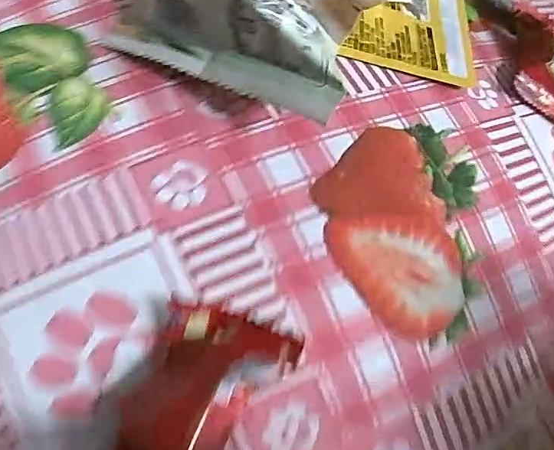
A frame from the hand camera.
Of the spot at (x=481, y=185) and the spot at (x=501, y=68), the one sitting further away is the spot at (x=501, y=68).
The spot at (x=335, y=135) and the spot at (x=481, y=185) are 7 centimetres apart.
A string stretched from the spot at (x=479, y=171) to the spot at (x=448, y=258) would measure 5 centimetres.
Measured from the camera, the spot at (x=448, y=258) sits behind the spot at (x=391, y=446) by 3 centimetres.
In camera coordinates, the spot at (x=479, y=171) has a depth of 20 centimetres.
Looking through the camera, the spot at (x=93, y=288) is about 16 centimetres away.
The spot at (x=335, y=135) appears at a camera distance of 19 centimetres.
